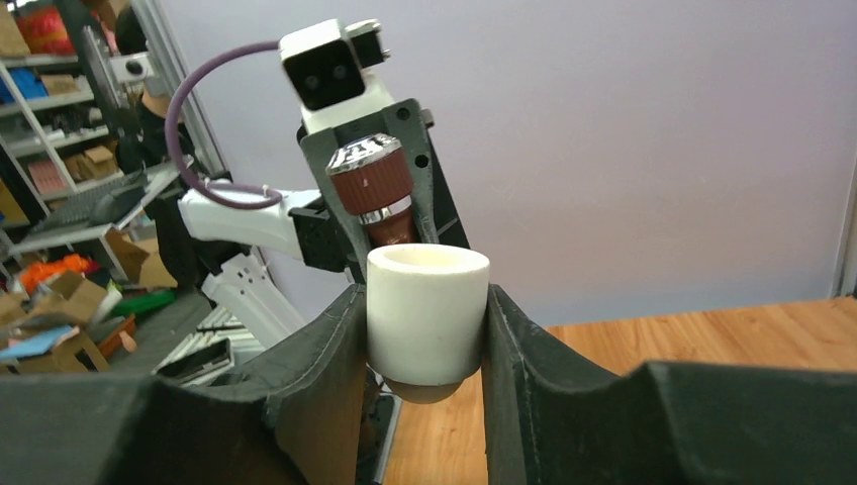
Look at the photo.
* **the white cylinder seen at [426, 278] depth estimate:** 10.5 cm
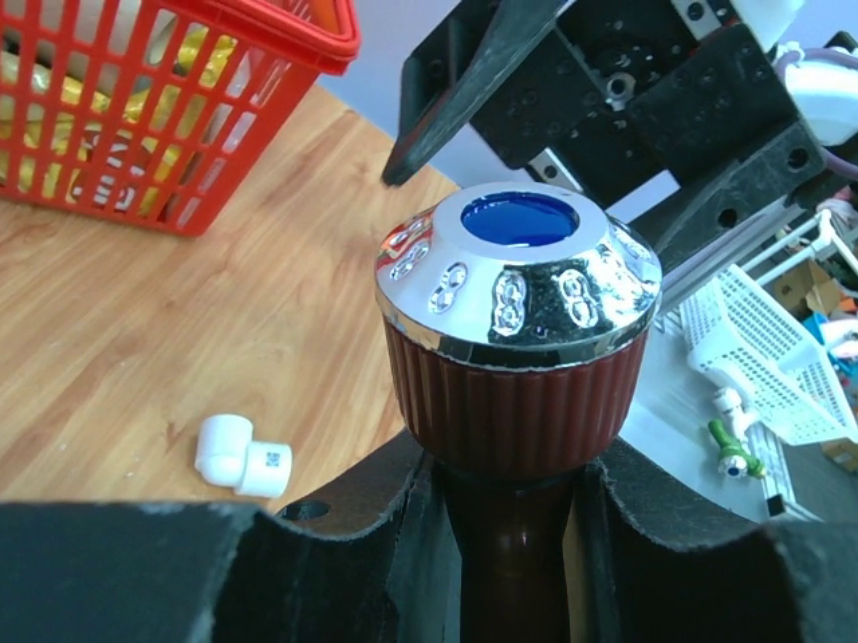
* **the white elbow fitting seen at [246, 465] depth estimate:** 38.3 cm
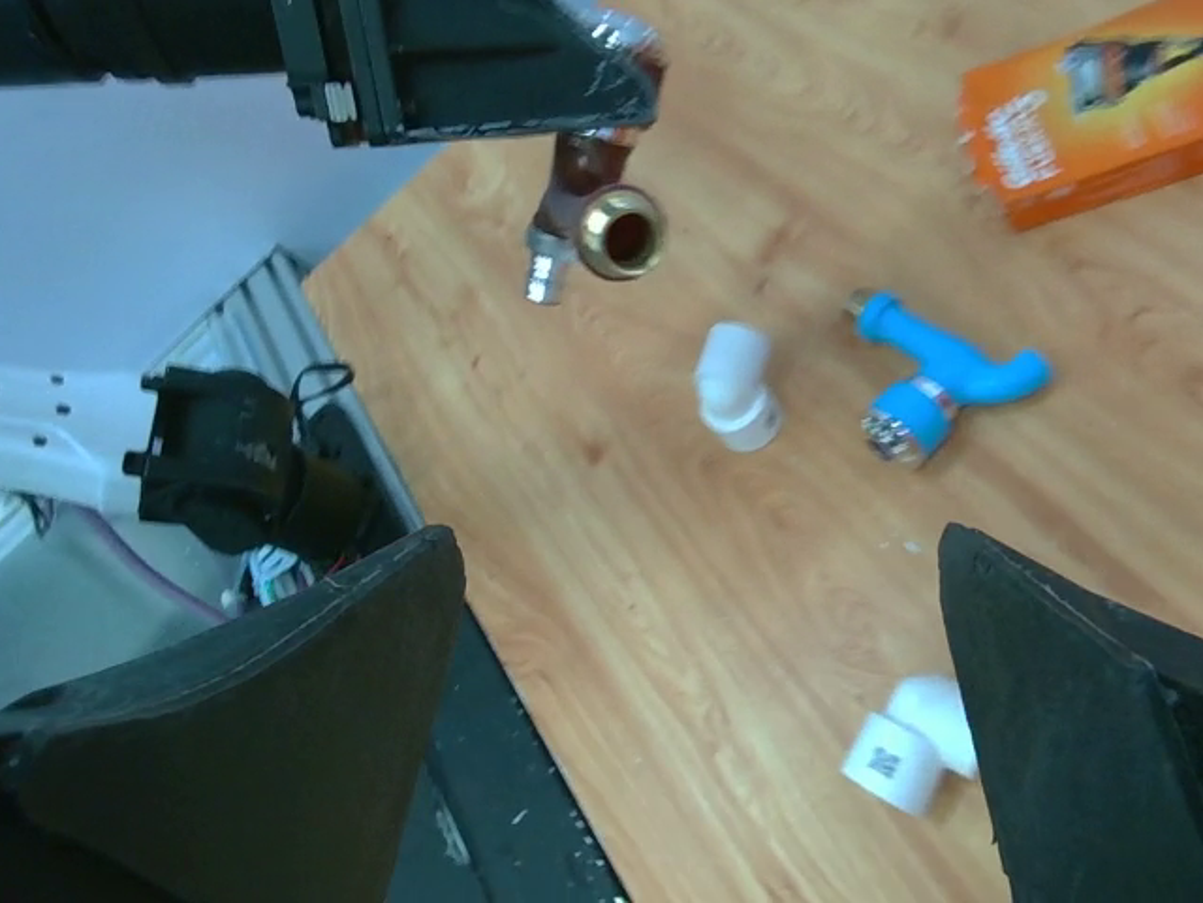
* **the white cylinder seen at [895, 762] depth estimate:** 32.4 cm
